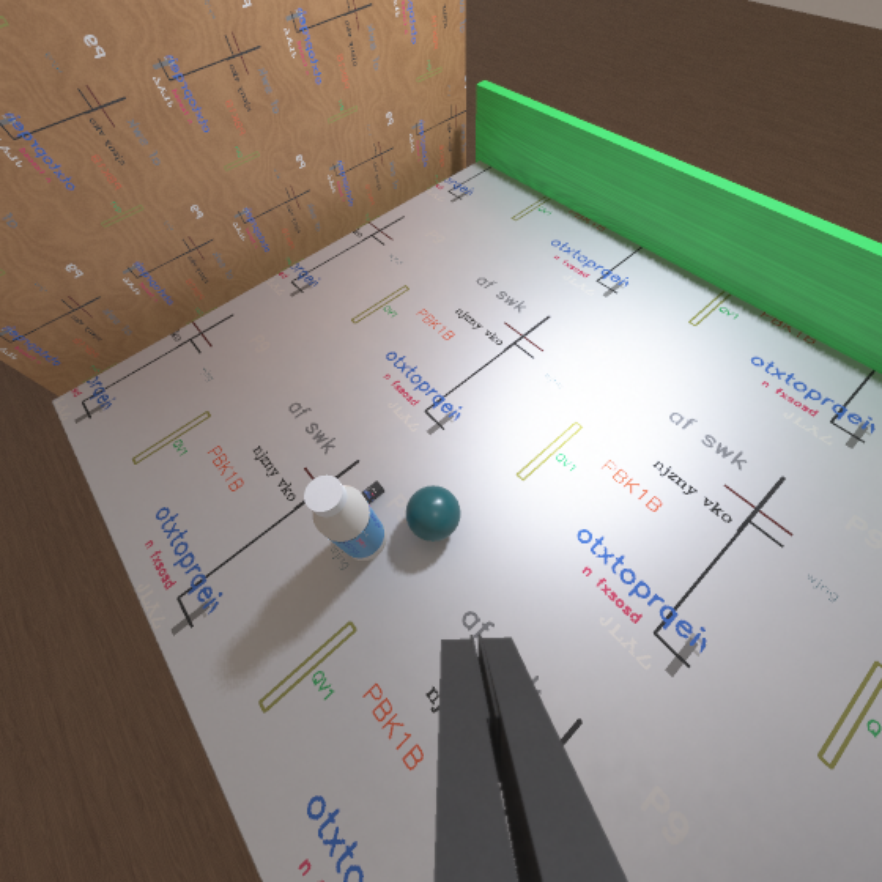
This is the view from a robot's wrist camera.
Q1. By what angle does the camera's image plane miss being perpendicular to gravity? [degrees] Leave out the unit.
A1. 28

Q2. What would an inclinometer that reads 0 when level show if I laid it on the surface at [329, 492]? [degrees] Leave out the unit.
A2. 0

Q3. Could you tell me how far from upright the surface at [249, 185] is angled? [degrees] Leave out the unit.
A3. 0

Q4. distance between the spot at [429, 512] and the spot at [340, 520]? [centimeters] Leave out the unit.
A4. 9.2

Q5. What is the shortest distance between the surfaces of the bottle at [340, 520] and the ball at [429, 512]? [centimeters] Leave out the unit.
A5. 2.6

